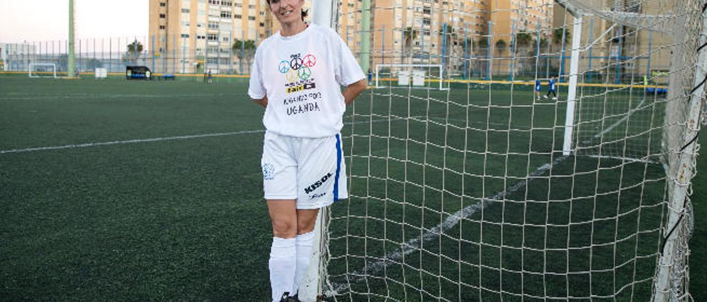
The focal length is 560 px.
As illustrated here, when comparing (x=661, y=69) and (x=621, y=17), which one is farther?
(x=661, y=69)

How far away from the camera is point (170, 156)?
23.6 feet

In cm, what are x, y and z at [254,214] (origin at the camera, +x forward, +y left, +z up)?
(455, 81, -52)

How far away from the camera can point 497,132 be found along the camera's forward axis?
11.2 m

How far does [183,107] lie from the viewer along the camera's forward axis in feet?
50.1

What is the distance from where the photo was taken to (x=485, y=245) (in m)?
3.94

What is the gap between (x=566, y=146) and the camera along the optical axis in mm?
8078

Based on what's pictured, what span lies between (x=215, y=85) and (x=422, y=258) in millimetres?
35092

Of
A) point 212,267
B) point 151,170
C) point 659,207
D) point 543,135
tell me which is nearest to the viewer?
point 212,267

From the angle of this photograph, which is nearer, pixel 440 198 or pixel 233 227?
pixel 233 227

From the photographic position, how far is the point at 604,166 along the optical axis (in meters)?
7.71

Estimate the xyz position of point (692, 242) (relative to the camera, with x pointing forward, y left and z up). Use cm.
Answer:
(405, -247, -67)

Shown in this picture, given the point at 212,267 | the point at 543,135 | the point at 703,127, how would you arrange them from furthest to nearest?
the point at 703,127
the point at 543,135
the point at 212,267

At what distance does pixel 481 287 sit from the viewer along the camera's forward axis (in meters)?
3.00

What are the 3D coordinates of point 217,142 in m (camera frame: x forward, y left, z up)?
(8.71, 2.12, 0.13)

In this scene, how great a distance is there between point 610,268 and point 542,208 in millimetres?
1490

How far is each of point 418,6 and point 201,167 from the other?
12.6 ft

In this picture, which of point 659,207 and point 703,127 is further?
point 703,127

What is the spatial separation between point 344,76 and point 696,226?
3.54m

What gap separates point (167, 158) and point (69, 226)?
2.95 meters

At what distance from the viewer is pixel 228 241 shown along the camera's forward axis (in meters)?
3.87

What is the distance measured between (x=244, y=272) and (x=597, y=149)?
309 inches

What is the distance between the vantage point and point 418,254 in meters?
3.68
